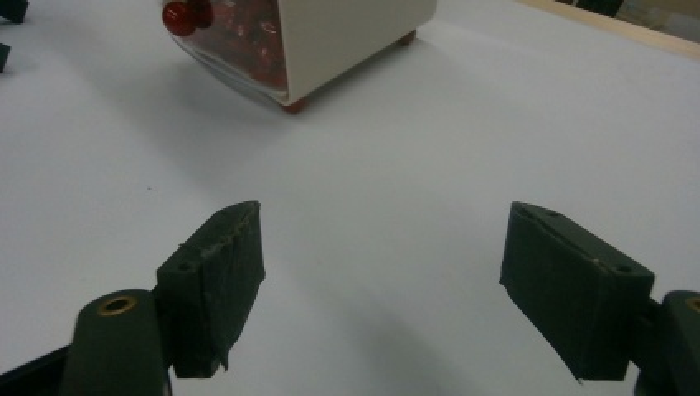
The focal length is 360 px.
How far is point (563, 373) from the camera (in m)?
0.133
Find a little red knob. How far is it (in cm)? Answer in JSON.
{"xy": [184, 28], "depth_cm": 19.2}
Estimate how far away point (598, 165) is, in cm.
20.4
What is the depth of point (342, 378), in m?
0.131
